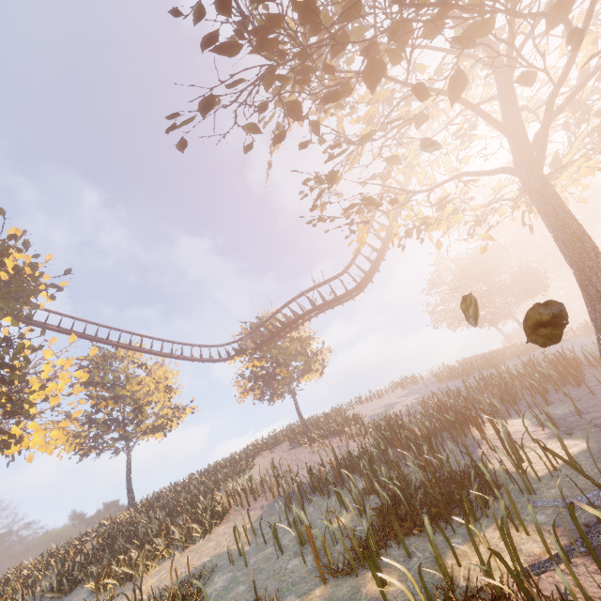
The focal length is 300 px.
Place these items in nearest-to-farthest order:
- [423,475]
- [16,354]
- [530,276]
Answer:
[423,475] < [16,354] < [530,276]

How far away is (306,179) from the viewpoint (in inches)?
317

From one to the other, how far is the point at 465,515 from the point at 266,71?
29.2 ft

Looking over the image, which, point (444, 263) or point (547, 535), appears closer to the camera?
point (547, 535)

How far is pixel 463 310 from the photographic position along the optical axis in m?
3.40

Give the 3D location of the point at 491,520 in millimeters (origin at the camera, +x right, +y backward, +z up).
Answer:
(3515, -5527, -4051)

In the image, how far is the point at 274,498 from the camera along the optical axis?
13.4 meters

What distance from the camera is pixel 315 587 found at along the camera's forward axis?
584cm

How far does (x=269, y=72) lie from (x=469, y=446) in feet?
37.7

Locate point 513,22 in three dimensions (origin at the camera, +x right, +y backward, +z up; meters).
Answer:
(3.59, -5.07, 4.70)

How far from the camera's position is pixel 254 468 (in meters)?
22.2

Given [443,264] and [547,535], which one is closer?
[547,535]

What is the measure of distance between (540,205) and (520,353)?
29695 millimetres

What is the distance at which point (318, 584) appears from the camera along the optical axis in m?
5.88

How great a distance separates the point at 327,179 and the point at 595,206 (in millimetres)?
41420

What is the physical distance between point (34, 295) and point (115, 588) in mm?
18103

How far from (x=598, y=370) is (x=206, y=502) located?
59.1 feet

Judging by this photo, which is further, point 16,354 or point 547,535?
point 16,354

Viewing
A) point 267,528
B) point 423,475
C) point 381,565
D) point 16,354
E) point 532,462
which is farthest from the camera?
point 16,354

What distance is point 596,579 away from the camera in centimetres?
354

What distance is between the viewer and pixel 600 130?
726 centimetres

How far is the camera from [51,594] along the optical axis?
11977 mm

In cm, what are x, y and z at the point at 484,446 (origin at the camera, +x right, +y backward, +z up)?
(564, -923, -448)
